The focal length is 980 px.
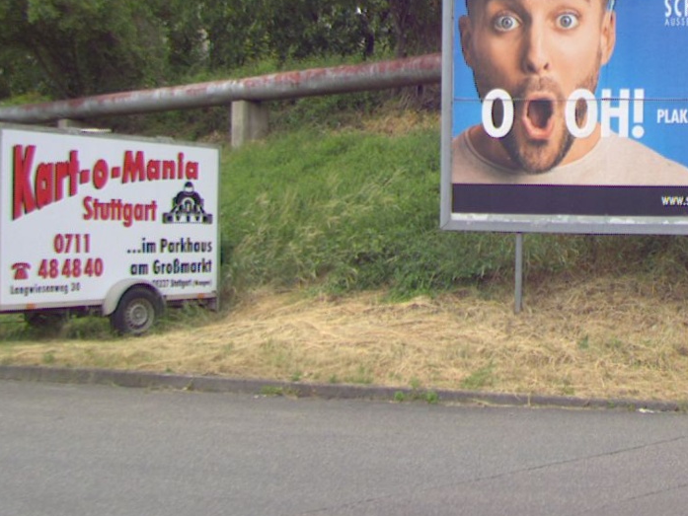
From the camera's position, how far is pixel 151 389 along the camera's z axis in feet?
29.3

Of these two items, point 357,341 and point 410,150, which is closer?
point 357,341

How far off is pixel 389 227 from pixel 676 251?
3654mm

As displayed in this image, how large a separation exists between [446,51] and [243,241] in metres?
5.07

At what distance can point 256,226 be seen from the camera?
49.0 feet

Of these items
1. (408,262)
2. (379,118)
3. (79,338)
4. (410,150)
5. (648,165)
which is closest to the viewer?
(648,165)

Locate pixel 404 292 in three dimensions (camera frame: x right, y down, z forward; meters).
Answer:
(0.75, 0.41, 12.03)

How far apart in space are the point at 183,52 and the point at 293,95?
72.6 feet

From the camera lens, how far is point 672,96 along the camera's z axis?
10481 millimetres

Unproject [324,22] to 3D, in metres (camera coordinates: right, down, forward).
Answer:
(-0.63, -7.93, 34.51)

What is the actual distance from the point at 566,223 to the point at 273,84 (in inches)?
469

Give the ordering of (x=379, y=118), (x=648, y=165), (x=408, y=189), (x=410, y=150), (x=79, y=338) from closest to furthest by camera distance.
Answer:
(x=648, y=165)
(x=79, y=338)
(x=408, y=189)
(x=410, y=150)
(x=379, y=118)

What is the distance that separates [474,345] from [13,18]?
818 inches

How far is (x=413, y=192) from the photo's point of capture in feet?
45.0

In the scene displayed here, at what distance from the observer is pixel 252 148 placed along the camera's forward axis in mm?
19990

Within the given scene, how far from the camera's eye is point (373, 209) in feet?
43.5

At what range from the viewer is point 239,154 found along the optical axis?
19.8 meters

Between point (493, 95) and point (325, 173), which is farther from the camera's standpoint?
point (325, 173)

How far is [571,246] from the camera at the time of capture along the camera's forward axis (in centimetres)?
1184

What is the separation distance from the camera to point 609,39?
10.6 metres

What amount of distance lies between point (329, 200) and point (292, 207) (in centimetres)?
141

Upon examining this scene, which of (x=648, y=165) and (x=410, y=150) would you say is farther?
(x=410, y=150)

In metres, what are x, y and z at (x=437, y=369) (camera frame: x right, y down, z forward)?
(0.86, 0.97, 8.86)
